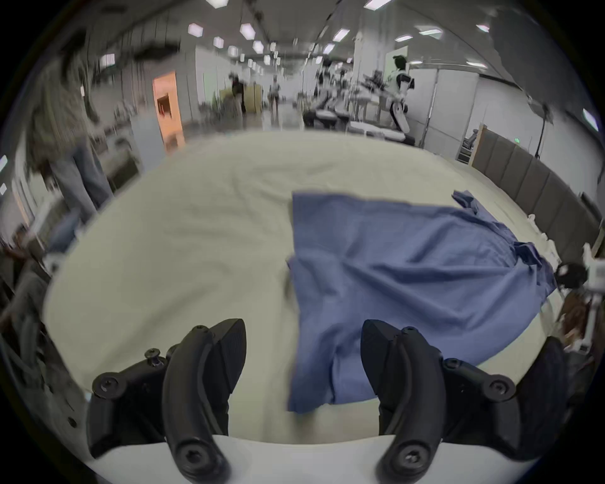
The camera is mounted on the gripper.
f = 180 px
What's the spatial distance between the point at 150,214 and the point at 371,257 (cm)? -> Around 48.7 cm
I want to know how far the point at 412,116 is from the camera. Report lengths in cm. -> Around 274.4 cm
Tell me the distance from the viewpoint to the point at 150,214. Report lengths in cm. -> Around 33.4 cm
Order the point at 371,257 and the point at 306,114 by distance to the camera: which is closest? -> The point at 371,257
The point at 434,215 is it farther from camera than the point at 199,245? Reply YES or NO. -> YES
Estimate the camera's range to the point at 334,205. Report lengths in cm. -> Around 31.0 cm
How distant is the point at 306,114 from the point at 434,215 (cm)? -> Around 389.4 cm
